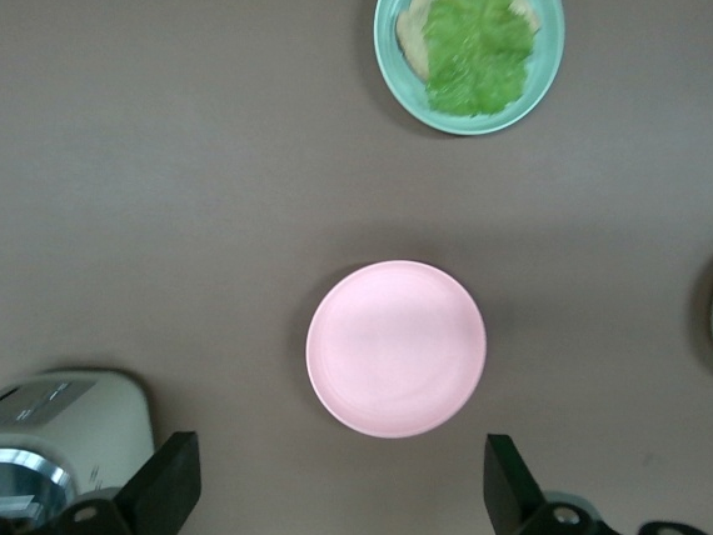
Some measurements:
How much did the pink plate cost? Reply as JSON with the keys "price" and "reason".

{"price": null, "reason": "The photo shows no price for the pink plate, so its cost can't be told."}

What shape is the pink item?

Round, like a circle

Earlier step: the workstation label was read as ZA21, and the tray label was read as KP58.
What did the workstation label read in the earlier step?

The workstation label read ZA21.

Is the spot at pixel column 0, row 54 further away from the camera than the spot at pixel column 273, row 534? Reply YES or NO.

NO

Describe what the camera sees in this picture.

Two round dishes rest on a plain grey-brown surface, one pink and empty, the other teal with leafy green lettuce and something pale beneath it. A pale appliance with a shiny round part is partly visible at the lower left. Two dark gripper fingers reach in from the bottom edge.

